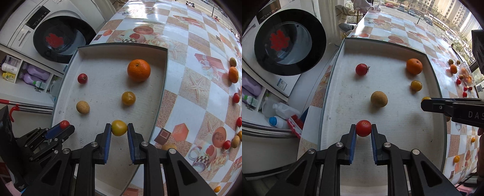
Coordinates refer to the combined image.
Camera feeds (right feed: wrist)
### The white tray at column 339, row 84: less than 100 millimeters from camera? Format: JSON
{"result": false}

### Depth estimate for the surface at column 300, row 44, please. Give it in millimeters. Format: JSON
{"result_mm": 471}

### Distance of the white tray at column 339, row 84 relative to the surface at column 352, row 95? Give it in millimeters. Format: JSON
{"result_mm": 33}

